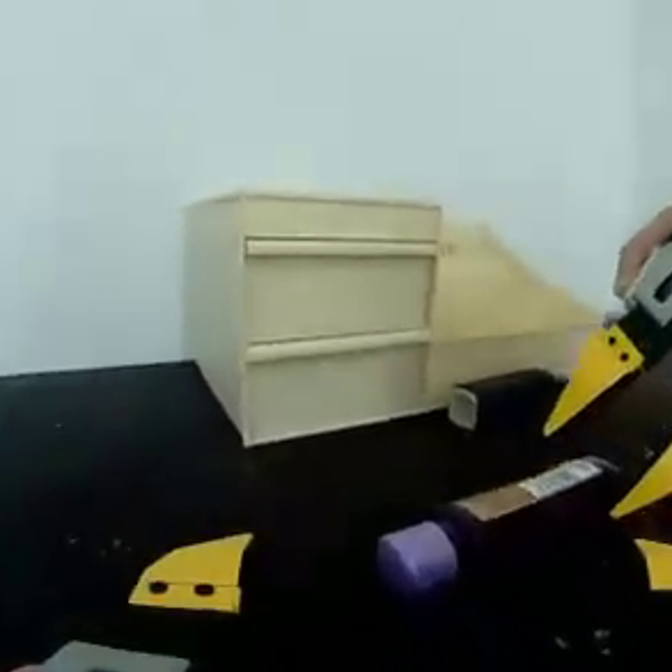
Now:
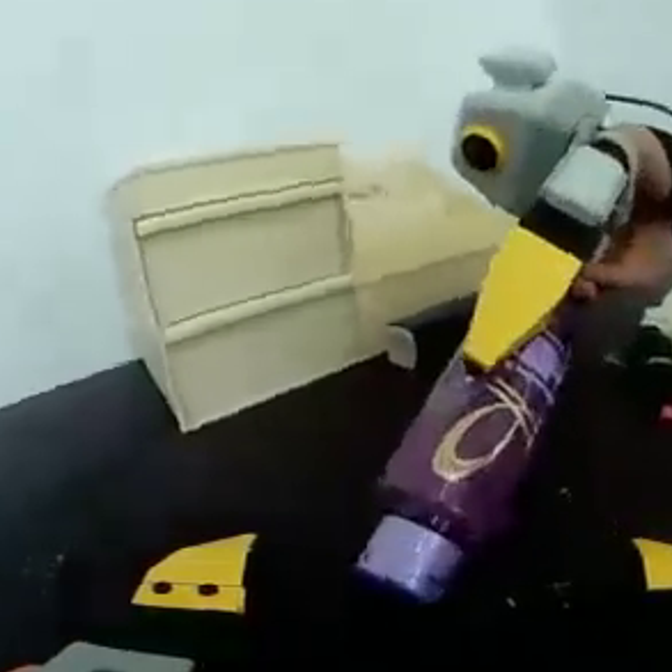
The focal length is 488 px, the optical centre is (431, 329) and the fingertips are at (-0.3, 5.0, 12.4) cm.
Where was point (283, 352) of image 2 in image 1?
[353, 391]
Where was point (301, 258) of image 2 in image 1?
[388, 307]
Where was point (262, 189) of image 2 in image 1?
[366, 237]
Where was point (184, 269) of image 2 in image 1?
[280, 295]
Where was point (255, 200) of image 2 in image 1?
[358, 246]
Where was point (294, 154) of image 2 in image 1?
[400, 211]
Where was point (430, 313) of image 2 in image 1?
[492, 381]
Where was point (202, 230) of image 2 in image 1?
[304, 263]
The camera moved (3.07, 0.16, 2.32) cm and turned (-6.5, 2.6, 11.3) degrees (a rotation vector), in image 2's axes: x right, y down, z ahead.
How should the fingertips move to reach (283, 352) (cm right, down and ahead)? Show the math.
In image 1: (353, 391)
Lens distortion: too large to triangulate
Depth by eye ≈ 28.6 cm
Right of the camera ≈ -9.0 cm
Down from the camera ≈ 1.4 cm
Offset = (right, down, depth) - fingertips = (-9.0, 1.4, 28.6) - (-0.3, 5.0, 12.4) = (-8.7, -3.6, 16.2) cm
If I closed now, would that point be between the fingertips? no
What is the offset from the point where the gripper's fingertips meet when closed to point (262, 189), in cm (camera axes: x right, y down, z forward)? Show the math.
In image 1: (366, 237)
Lens distortion: too large to triangulate
Depth by eye ≈ 25.7 cm
Right of the camera ≈ -9.6 cm
Down from the camera ≈ -7.9 cm
Offset = (right, down, depth) - fingertips = (-9.6, -7.9, 25.7) - (-0.3, 5.0, 12.4) = (-9.3, -12.9, 13.3) cm
If I closed now, would that point be between the fingertips? no
